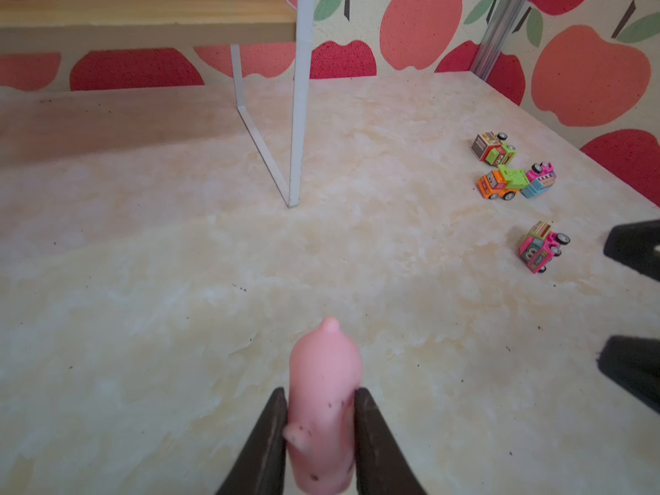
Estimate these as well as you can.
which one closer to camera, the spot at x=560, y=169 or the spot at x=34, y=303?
The spot at x=34, y=303.
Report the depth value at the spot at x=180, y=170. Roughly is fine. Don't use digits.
Thirty-two centimetres.
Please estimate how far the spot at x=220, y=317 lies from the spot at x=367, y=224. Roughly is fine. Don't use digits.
Eighteen centimetres.
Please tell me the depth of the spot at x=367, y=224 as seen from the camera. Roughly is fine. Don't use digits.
Thirty-one centimetres.
